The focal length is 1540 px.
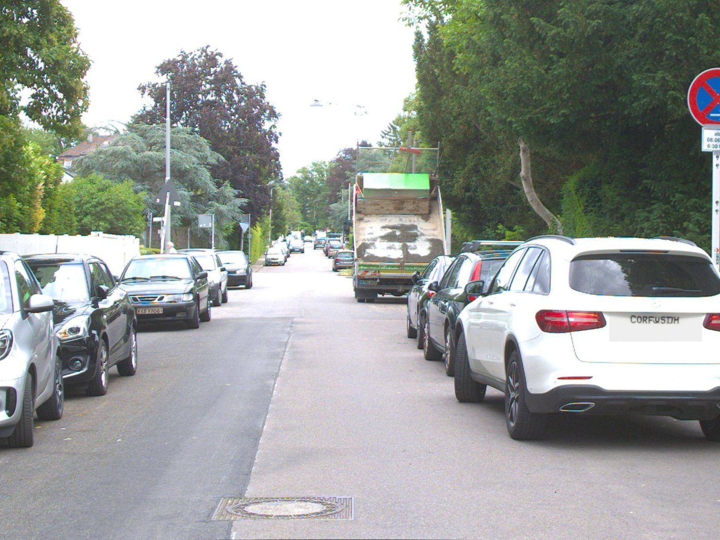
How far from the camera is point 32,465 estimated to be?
36.7 ft

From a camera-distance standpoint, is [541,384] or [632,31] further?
[632,31]

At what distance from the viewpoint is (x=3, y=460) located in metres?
11.4

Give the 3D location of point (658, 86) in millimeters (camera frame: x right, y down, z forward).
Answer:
(4782, -2920, 24782)

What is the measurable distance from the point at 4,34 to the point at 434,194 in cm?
2540

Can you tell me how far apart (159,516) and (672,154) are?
64.2ft

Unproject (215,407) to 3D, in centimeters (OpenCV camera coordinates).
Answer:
(-140, 132, 1489)

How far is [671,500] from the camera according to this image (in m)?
9.69

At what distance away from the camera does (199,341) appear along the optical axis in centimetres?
2522

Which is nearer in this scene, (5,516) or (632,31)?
(5,516)

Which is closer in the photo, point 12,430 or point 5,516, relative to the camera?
point 5,516

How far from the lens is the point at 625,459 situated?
1152cm

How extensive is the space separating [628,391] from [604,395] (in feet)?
0.61

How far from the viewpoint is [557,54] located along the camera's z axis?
27.2 m

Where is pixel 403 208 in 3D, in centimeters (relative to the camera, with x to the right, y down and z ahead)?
(124, -172, 4360)

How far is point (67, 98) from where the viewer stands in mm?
19177

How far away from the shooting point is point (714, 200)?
2639cm

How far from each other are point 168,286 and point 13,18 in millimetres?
10018

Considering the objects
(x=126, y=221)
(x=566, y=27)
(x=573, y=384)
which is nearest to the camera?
(x=573, y=384)

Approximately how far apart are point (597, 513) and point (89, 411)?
6.94 m

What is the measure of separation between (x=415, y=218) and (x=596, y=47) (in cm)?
1809

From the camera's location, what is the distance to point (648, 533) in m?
8.47

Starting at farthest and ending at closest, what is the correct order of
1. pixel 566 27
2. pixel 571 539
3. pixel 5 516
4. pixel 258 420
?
pixel 566 27
pixel 258 420
pixel 5 516
pixel 571 539
